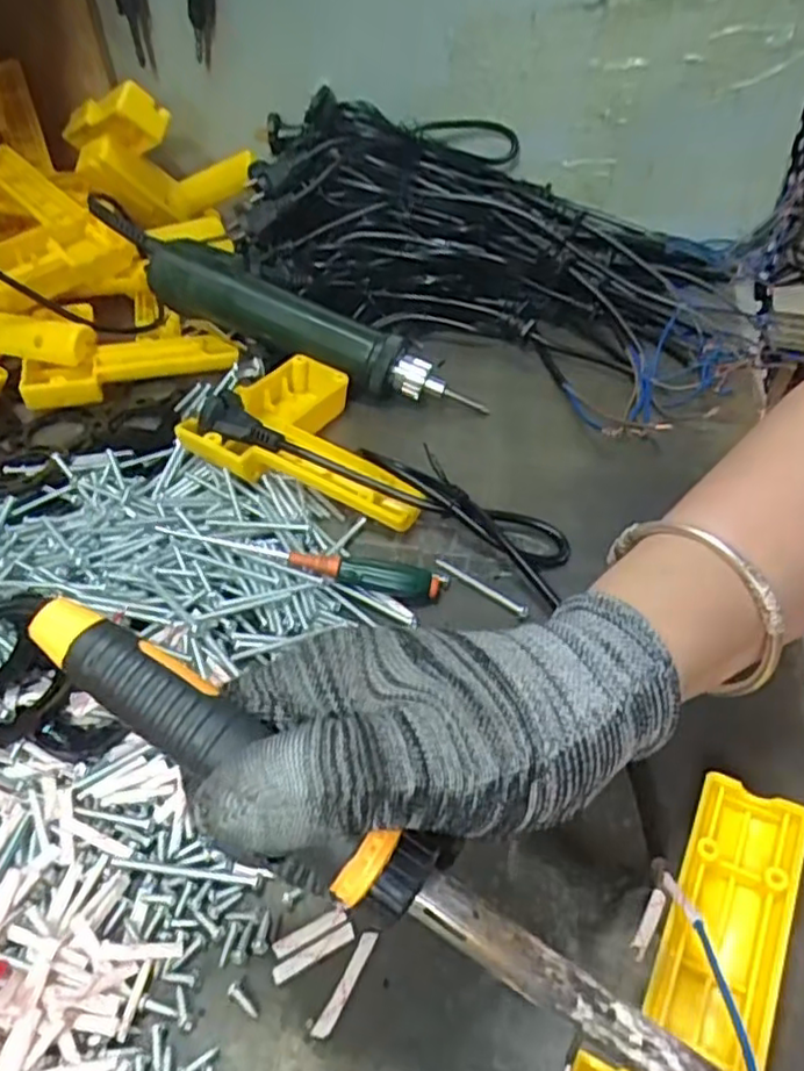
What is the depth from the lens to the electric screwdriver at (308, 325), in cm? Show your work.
Edges: (109, 227), (480, 404)
True size parallel to the image plane ≈ 28.0 cm
Apparent size = √((480 − 109)² + (404 − 227)²) = 411 px
Focal length ≈ 750 px
Depth = focal length × true size / apparent size = 750 × 28.0 / 411 = 51.1 cm
